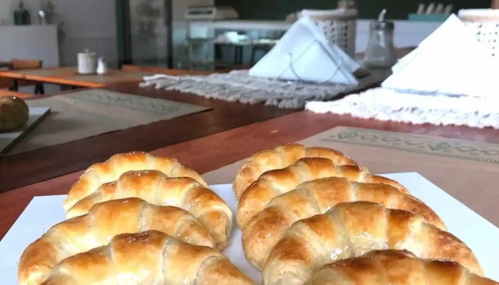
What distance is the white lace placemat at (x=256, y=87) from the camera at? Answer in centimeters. 115.4
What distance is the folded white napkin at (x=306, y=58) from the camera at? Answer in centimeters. 118.8
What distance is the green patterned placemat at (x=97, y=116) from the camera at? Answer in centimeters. 100.5
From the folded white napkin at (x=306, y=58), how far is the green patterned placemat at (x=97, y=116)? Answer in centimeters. 35.4
